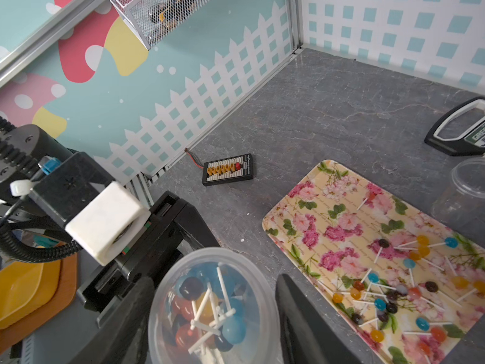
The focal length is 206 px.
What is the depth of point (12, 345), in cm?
56.9
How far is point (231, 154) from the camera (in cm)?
61.1
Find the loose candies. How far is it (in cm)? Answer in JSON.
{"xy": [394, 294], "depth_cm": 32.1}
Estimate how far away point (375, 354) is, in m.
0.304
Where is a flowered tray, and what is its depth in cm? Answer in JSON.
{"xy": [321, 221], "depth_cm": 41.9}
